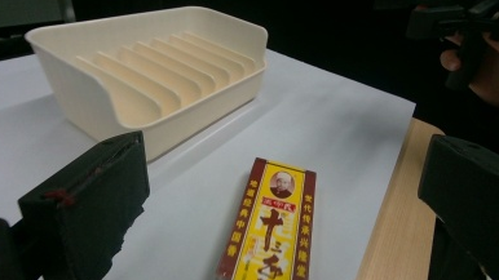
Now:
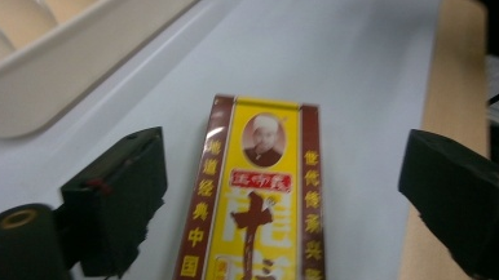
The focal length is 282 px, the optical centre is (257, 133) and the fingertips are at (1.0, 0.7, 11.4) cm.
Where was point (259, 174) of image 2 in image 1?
[277, 201]
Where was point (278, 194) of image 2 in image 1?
[287, 212]
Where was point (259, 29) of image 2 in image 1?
[284, 125]
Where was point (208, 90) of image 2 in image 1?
[251, 155]
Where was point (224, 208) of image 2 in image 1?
[256, 213]
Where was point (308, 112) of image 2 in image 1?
[309, 175]
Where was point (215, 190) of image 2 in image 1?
[252, 204]
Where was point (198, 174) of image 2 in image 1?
[243, 195]
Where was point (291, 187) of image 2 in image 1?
[295, 210]
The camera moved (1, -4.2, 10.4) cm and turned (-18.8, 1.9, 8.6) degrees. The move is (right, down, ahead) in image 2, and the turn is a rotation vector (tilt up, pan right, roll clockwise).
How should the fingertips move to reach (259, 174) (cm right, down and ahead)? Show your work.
Match in image 1: (277, 201)
Lens distortion: small
With the camera's turn undone = (277, 201) rotated by (18.8, -1.9, -8.6) degrees = (270, 104)
Shift in y = 104 - 174 = -70 px
Pixels from centre = 104 - 133 = -29 px
Depth = (focal length × move down - pixels from centre × move ahead) / shift = (282 × (-4.2) - (-29) × 10.4) / (-70) = (-1184.4 - (-301.6)) / (-70) = -882.8 / (-70) = 12.6 cm
Right of the camera = (x - centre x) × depth / focal length = (259 - 257) × 12.6 / 282 = 0.1 cm
Down from the camera = (y - centre y) × depth / focal length = (174 - 133) × 12.6 / 282 = 1.8 cm
From the fingertips = (right, down, depth) - fingertips = (0.1, 1.8, 12.6) - (1.0, 0.7, 11.4) = (-0.9, 1.1, 1.2) cm
Would closing now pinch that exact spot? maybe
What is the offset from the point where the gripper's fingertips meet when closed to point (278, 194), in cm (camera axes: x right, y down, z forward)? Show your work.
Match in image 1: (287, 212)
Lens distortion: small
With the camera's turn undone = (287, 212) rotated by (18.8, -1.9, -8.6) degrees = (281, 113)
Shift in y = 113 - 194 = -81 px
Pixels from centre = 113 - 133 = -20 px
Depth = (focal length × move down - pixels from centre × move ahead) / shift = (282 × (-4.2) - (-20) × 10.4) / (-81) = (-1184.4 - (-208)) / (-81) = -976.4 / (-81) = 12.1 cm
Right of the camera = (x - centre x) × depth / focal length = (278 - 257) × 12.1 / 282 = 0.9 cm
Down from the camera = (y - centre y) × depth / focal length = (194 - 133) × 12.1 / 282 = 2.6 cm
From the fingertips = (right, down, depth) - fingertips = (0.9, 2.6, 12.1) - (1.0, 0.7, 11.4) = (-0.1, 1.9, 0.7) cm
Would closing now pinch that exact spot? no
